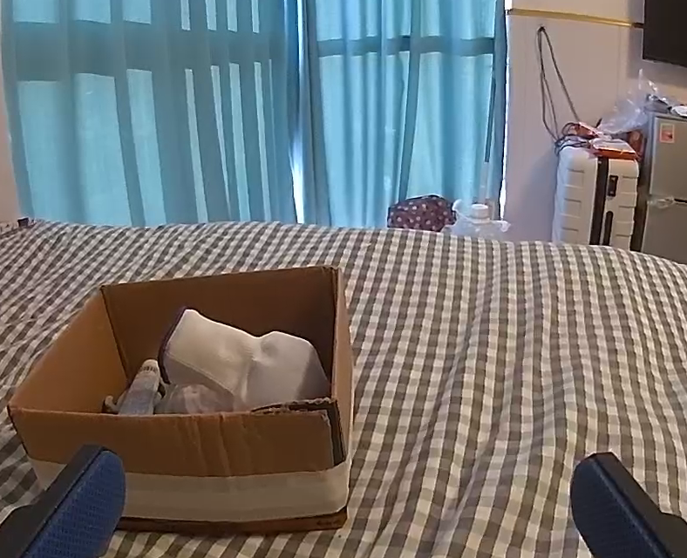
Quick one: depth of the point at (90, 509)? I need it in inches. Close to 3.4 inches.
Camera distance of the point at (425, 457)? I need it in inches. 14.4 inches, roughly.
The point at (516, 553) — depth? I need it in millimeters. Approximately 280 millimeters.
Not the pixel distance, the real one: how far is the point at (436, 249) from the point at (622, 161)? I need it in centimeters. 131.0 centimeters or so.
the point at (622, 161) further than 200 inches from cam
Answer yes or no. No.
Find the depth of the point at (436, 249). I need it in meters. Roughly 0.666 meters.
